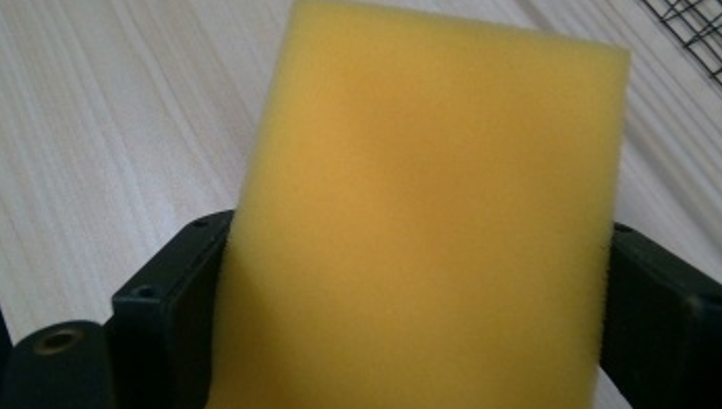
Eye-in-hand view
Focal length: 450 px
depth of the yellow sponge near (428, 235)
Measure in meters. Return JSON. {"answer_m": 0.079}
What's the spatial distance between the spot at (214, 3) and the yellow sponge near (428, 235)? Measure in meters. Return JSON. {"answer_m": 0.150}
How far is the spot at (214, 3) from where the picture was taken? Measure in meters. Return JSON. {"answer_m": 0.180}
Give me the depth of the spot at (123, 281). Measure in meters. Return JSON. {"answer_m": 0.154}
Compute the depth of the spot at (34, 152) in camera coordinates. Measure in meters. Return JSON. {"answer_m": 0.168}
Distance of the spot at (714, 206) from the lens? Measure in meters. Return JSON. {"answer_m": 0.149}
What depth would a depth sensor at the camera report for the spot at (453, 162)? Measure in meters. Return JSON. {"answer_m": 0.080}
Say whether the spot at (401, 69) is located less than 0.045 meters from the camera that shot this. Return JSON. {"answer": false}
